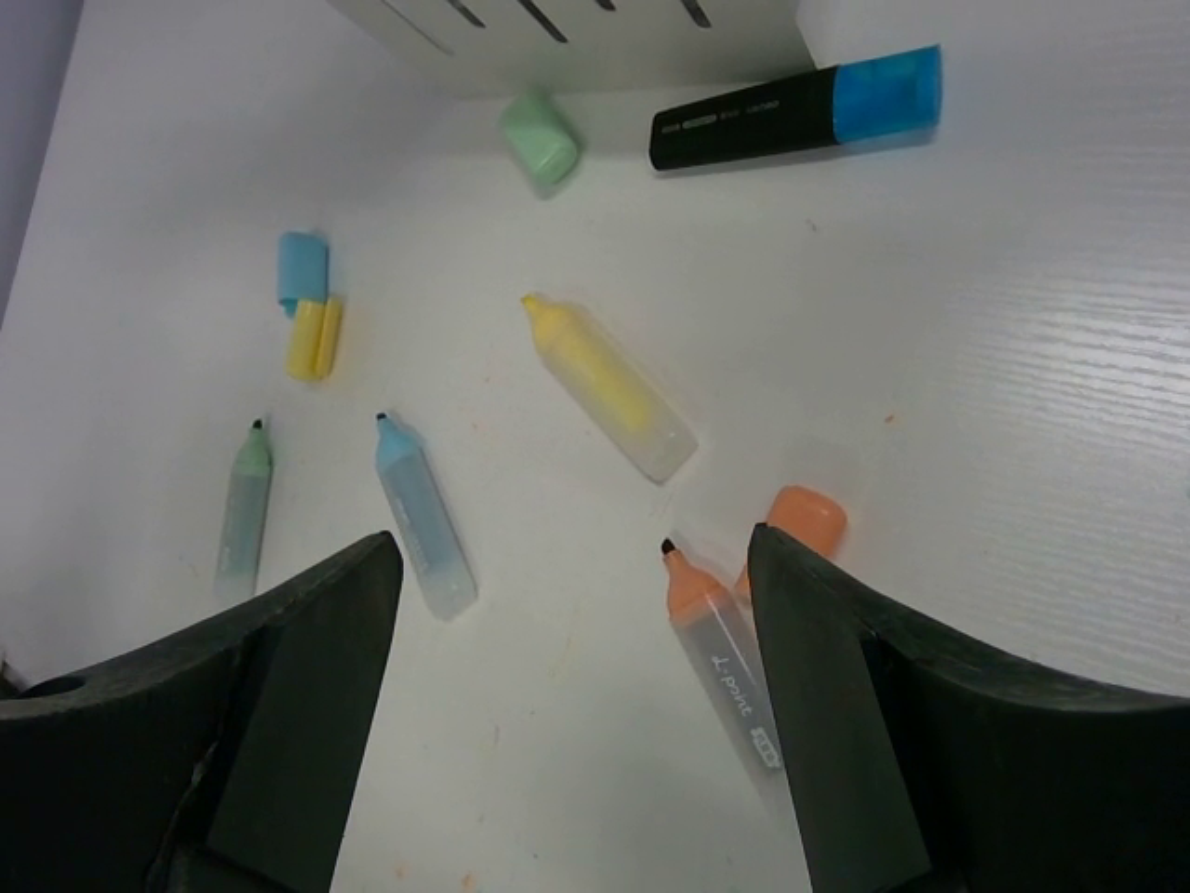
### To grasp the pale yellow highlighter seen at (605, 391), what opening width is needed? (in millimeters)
27 millimeters

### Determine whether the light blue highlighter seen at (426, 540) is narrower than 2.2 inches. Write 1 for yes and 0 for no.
1

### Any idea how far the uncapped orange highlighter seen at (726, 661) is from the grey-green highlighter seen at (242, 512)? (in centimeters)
28 centimeters

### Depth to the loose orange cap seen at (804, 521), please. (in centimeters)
23 centimeters

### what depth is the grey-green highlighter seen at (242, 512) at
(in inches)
15 inches

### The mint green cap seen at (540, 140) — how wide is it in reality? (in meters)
0.03 meters

